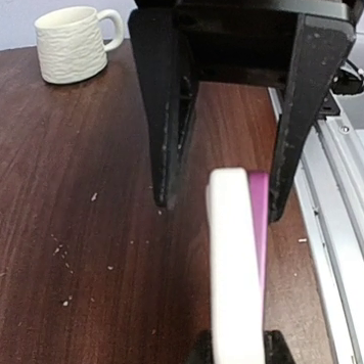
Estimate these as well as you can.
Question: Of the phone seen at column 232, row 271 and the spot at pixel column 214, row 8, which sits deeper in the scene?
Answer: The spot at pixel column 214, row 8 sits farther back.

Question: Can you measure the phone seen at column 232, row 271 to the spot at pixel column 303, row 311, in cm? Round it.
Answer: Somewhere around 17 centimetres.

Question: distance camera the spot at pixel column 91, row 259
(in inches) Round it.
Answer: The camera is 10 inches from the spot at pixel column 91, row 259.

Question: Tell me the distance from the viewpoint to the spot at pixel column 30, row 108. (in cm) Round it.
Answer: 42 centimetres.

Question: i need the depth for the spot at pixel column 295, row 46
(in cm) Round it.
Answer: 11 centimetres from the camera.

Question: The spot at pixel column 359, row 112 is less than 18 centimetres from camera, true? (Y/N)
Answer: N

